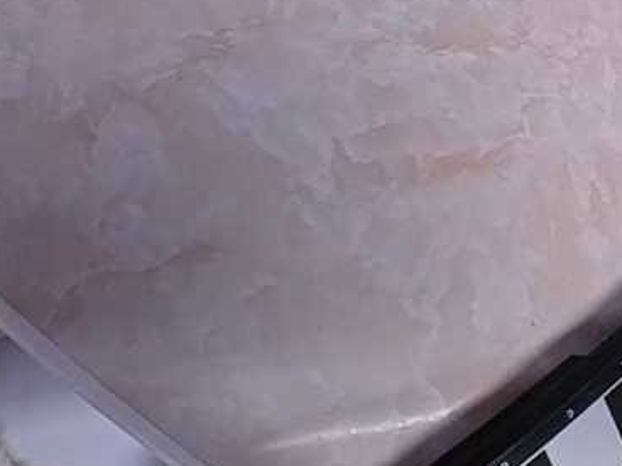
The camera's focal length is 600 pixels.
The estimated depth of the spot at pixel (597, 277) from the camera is 22.1 cm.
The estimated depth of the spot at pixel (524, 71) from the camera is 23.0 cm.
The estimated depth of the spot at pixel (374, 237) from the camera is 20.2 cm.
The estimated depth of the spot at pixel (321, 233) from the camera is 19.8 cm.
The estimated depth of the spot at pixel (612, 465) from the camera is 19.1 cm.
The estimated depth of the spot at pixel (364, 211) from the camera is 20.3 cm.
